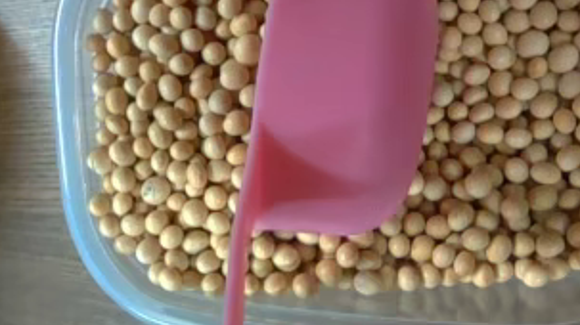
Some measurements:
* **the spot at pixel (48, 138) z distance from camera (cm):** 26.7
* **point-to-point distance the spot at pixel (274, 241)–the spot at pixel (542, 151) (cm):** 7.2
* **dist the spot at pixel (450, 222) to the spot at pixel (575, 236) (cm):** 2.9
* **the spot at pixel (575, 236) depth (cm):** 15.6
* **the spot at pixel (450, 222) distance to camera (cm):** 16.4
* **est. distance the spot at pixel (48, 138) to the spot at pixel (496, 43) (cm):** 19.0
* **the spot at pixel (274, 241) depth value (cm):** 16.6
